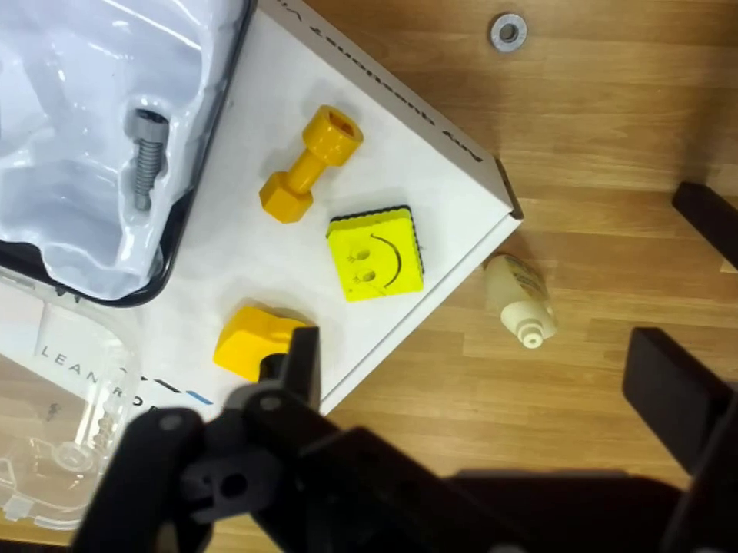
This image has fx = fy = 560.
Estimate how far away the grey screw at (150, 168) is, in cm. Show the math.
Actual size ~ 5.0 cm
Edges: (150, 207), (151, 111)
Apparent size = sqrt((151 - 150)**2 + (207 - 111)**2) = 96 px
Distance = focal length * actual size / apparent size = 560 * 5.0 / 96 = 29.2 cm
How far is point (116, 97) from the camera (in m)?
0.293
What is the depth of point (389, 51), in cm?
40.0
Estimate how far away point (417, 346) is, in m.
0.532
